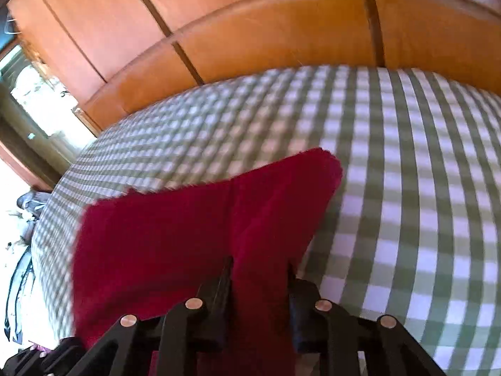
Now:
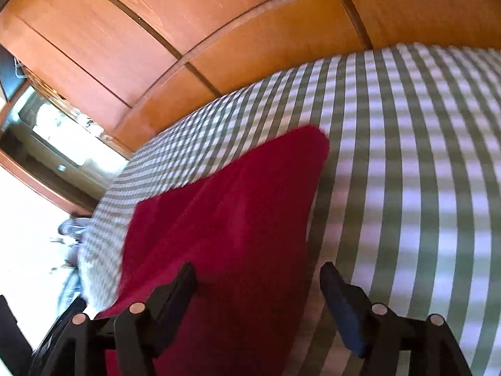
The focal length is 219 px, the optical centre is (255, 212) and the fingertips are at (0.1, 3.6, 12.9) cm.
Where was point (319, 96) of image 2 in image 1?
[323, 108]
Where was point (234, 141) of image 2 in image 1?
[210, 140]
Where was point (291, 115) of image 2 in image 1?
[286, 123]
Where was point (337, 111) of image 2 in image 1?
[344, 130]
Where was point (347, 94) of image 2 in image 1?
[358, 113]
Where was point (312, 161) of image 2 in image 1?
[322, 190]
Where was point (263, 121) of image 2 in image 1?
[248, 123]
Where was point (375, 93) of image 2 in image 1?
[391, 119]
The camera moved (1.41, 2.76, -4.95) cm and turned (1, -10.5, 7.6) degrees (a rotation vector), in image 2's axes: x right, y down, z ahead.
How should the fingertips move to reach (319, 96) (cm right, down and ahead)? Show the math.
Same point in image 1: (323, 108)
Lens distortion: too large to triangulate
Depth: about 26.1 cm
Right of the camera: about 8.9 cm
Down from the camera: about -15.9 cm
From the fingertips = (right, down, depth) - fingertips = (8.9, -15.9, 26.1) - (0.1, 3.6, 12.9) = (8.8, -19.5, 13.2) cm
If I closed now, would that point be between the fingertips? no
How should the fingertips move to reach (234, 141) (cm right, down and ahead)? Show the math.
Same point in image 1: (210, 140)
Lens distortion: small
Without the rotation = (210, 140) rotated by (-1, 10.5, -7.6) degrees = (242, 150)
Disparity in y = 150 - 141 = 9 px, too small to triangulate
Depth: about 32.5 cm
Right of the camera: about -3.2 cm
Down from the camera: about -10.9 cm
From the fingertips = (right, down, depth) - fingertips = (-3.2, -10.9, 32.5) - (0.1, 3.6, 12.9) = (-3.3, -14.5, 19.6) cm
If I closed now, would that point be between the fingertips? no
